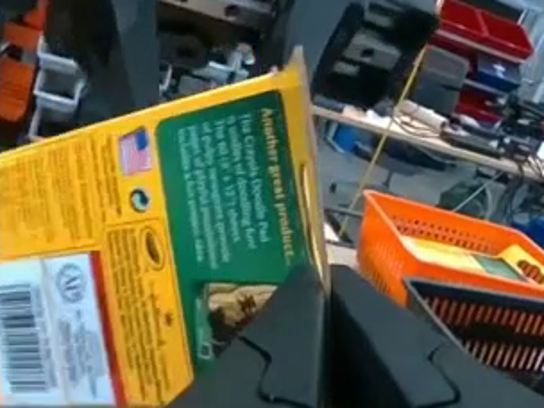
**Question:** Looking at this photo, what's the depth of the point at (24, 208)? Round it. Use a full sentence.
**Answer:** The point at (24, 208) lies at roughly 6 inches from the camera.

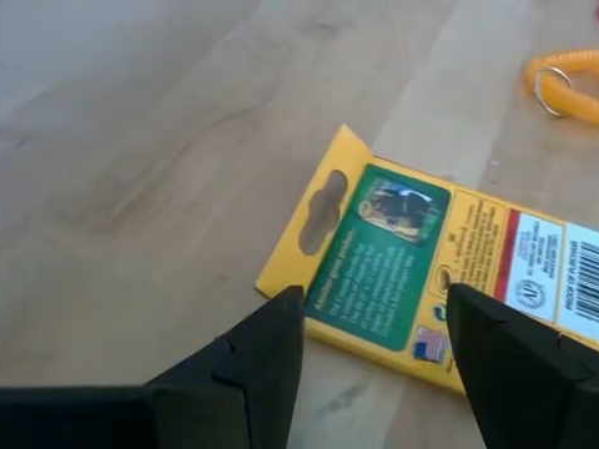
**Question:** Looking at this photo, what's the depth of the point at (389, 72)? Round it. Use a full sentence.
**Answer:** The point at (389, 72) lies at roughly 8 inches from the camera.

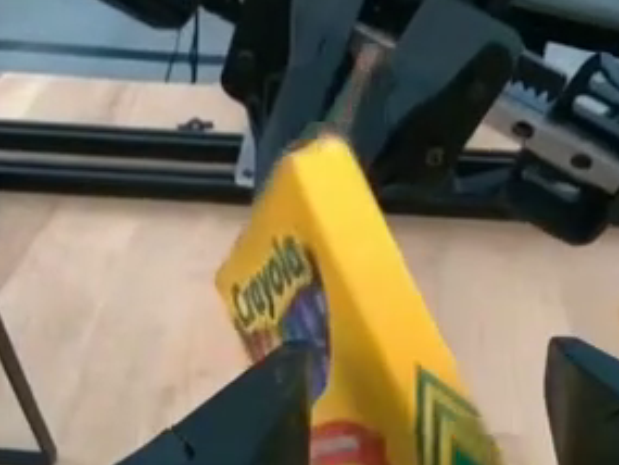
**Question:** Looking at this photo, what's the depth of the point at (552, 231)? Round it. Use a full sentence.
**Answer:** The point at (552, 231) lies at roughly 9 inches from the camera.

